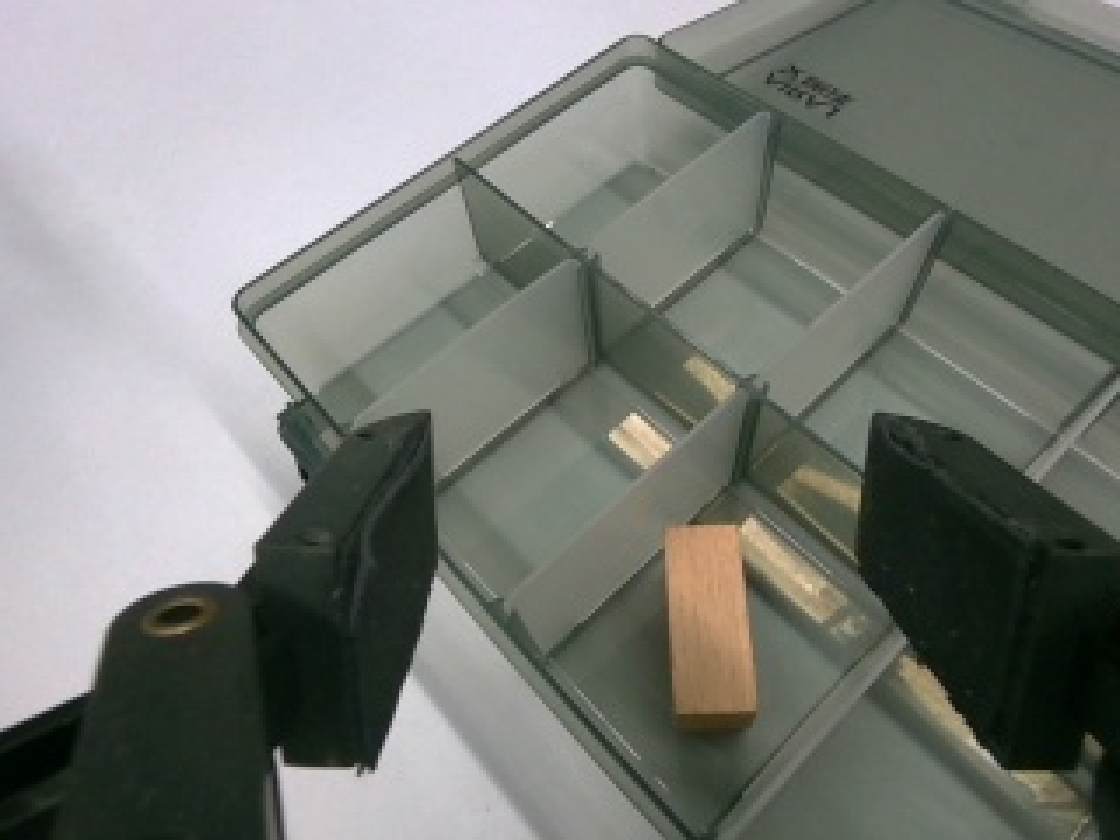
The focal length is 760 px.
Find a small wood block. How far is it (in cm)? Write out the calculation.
Location: (712, 649)
Endpoints: (668, 630), (745, 626)
Size in the image = sqrt((745 - 668)**2 + (630 - 626)**2) = 77 px
True size ~ 1.4 cm
Distance = focal length * true size / size in the image = 760 * 1.4 / 77 = 13.8 cm
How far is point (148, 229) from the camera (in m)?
0.242
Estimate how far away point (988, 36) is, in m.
0.249
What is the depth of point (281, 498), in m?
0.189
